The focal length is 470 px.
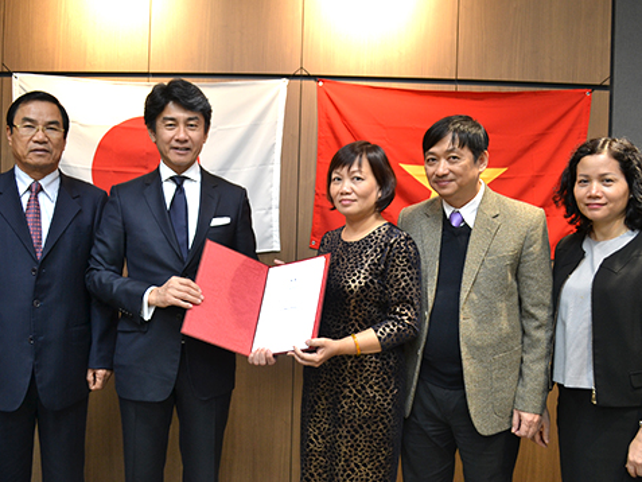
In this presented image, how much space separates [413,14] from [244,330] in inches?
81.9

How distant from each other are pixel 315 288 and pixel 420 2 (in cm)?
198

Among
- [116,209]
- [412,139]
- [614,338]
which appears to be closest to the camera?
[614,338]

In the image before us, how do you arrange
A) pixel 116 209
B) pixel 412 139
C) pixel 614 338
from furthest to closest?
pixel 412 139 → pixel 116 209 → pixel 614 338

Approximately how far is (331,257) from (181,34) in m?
1.82

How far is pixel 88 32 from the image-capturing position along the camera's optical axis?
9.11ft

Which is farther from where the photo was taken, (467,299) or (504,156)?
(504,156)

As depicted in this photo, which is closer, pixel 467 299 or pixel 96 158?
pixel 467 299

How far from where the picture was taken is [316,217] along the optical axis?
2682mm

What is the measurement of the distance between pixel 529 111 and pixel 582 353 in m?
1.57

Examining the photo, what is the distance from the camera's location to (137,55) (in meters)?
2.76

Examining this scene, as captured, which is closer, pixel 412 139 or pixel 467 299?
pixel 467 299

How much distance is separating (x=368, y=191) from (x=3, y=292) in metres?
1.45

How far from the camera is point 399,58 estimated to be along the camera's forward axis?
270 centimetres

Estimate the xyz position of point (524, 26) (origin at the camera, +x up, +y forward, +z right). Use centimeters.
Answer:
(122, 269, 115)

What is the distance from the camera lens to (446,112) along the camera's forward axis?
2.67 meters

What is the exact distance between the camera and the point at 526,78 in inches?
106

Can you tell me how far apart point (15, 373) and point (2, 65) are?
6.51 feet

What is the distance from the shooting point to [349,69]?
2.70m

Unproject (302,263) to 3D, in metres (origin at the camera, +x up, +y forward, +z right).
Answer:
(-0.08, 1.66, -0.07)

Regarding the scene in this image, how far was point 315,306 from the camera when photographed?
61.3 inches

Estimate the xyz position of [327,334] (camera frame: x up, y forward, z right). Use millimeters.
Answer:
(-338, 1690, 24)

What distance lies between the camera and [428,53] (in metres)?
2.70
